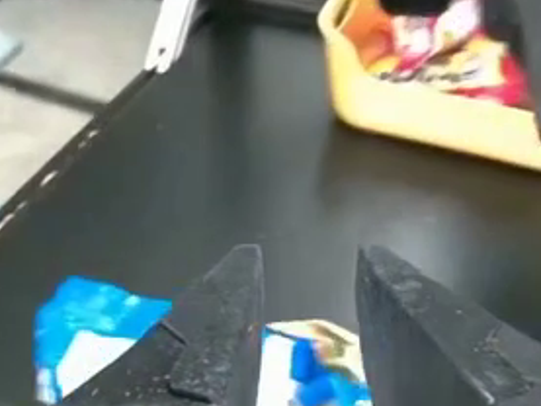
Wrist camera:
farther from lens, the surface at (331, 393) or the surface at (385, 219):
The surface at (385, 219)
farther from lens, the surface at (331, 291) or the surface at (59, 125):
The surface at (59, 125)
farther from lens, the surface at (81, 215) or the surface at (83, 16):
The surface at (83, 16)
